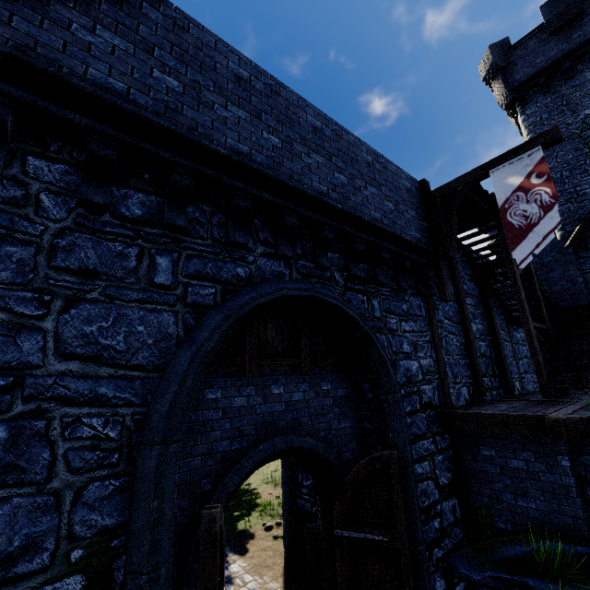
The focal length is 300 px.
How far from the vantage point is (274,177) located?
522cm

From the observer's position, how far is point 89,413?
3238mm

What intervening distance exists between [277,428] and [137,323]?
3400mm

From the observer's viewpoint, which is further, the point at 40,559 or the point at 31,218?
the point at 31,218

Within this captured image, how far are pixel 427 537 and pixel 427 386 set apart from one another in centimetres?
318

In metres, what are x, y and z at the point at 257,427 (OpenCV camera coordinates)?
(-0.69, 2.46, 5.48)

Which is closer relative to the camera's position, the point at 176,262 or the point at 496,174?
the point at 176,262

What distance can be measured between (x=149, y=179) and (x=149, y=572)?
4793 mm

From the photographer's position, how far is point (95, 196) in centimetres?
363

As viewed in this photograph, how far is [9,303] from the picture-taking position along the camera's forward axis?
3.05 meters

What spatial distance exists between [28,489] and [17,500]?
3.6 inches

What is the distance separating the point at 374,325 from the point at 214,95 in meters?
5.54

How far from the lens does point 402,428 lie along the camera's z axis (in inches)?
248

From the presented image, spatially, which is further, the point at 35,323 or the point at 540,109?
the point at 540,109

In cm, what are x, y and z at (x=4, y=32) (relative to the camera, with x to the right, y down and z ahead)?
(-316, -285, 320)

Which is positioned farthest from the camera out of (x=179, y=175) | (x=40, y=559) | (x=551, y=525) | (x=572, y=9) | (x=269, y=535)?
(x=572, y=9)

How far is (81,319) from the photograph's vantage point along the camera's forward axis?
340 centimetres

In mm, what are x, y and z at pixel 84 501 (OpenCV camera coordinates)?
(-2166, 2128, 3033)

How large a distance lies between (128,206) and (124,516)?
3746mm

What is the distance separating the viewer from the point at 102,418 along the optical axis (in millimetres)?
3297

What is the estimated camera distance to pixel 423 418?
23.7 ft

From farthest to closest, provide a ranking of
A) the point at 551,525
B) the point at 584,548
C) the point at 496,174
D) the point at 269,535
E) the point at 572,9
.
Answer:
the point at 572,9 → the point at 269,535 → the point at 496,174 → the point at 551,525 → the point at 584,548

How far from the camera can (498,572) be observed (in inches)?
213
